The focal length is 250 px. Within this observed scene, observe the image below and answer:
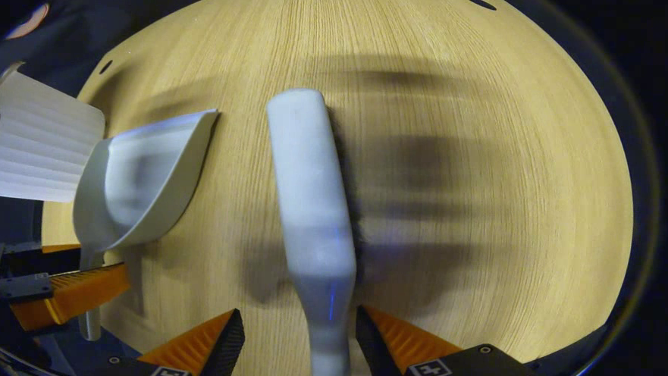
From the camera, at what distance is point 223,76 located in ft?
0.581

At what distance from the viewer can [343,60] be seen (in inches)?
6.59

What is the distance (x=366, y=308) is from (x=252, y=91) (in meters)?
0.190

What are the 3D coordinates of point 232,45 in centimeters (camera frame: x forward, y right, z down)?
(18.4, -8.9, -16.2)

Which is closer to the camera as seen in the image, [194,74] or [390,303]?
[390,303]

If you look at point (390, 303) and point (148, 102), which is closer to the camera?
point (390, 303)

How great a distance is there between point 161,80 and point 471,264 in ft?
1.092

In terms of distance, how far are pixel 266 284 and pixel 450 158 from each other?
0.152m

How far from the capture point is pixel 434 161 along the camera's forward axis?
14.7 cm

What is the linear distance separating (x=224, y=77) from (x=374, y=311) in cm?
23.0

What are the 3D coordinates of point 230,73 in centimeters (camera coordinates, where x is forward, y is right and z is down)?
(17.7, -8.4, -11.8)

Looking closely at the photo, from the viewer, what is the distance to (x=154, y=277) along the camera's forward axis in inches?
5.87

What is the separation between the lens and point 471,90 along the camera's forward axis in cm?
15.4

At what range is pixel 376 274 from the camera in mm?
137

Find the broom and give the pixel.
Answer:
(312, 220)

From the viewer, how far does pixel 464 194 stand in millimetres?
141

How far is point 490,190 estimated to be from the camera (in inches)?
5.48
